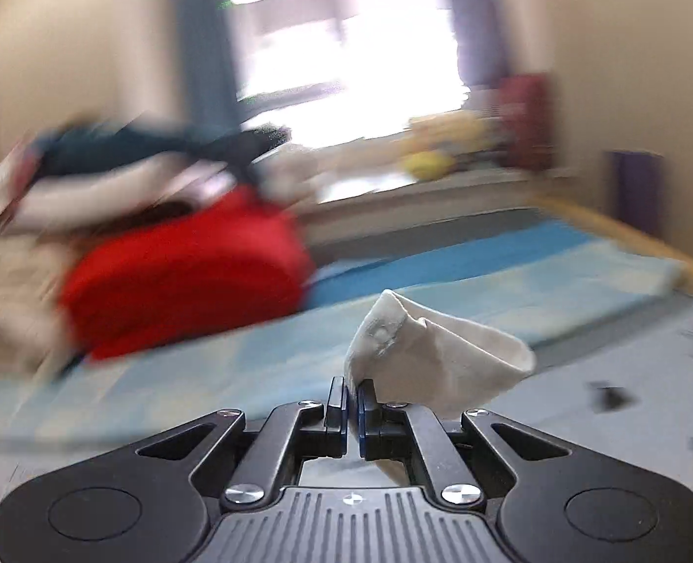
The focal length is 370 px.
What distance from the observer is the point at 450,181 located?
1.14 metres

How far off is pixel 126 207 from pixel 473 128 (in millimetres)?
1095

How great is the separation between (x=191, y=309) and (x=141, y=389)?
0.637ft

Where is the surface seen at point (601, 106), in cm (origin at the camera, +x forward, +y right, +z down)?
(89.5, 83.2, -59.2)

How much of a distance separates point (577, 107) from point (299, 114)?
4.616 feet

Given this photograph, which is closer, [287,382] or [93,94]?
[287,382]

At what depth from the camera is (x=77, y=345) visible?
0.73 m

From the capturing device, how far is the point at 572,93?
975mm

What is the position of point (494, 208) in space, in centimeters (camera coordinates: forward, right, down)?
(117.5, 50.5, -25.5)

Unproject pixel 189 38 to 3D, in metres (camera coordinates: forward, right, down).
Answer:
(1.402, -0.776, -1.210)

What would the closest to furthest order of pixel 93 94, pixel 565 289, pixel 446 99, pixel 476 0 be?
pixel 565 289 < pixel 93 94 < pixel 476 0 < pixel 446 99

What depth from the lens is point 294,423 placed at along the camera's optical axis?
8.5cm

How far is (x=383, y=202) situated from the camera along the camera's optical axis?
1.16m

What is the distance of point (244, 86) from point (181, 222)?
4.127ft

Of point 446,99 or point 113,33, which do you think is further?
point 446,99

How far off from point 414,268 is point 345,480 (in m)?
0.56

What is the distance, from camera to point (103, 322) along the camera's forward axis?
68.8cm

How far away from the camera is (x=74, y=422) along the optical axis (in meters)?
0.52

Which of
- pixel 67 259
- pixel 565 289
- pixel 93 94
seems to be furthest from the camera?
pixel 93 94

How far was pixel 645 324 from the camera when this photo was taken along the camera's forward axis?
47.1 cm

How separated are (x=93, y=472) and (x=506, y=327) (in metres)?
0.59

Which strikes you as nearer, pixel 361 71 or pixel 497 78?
pixel 497 78

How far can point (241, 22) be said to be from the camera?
5.452ft
